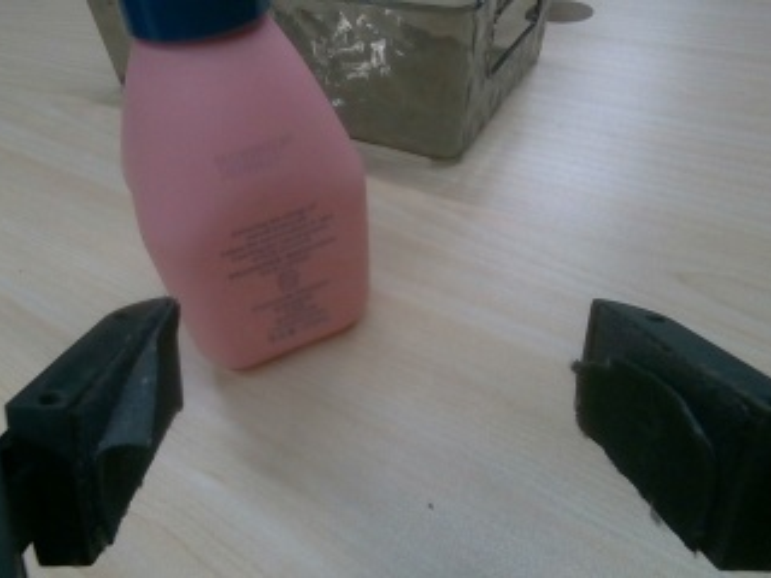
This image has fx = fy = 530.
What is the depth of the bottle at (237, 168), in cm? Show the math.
True span: about 6.5 cm
Opposite edges: (133, 198), (349, 138)
Span in pixels = sqrt((349 - 133)^2 + (198 - 138)^2) = 224 px
Distance = focal length * true span / span in pixels = 530 * 6.5 / 224 = 15.4 cm
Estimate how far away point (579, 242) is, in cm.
23.0
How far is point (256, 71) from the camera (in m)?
0.132
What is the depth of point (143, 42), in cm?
12.9
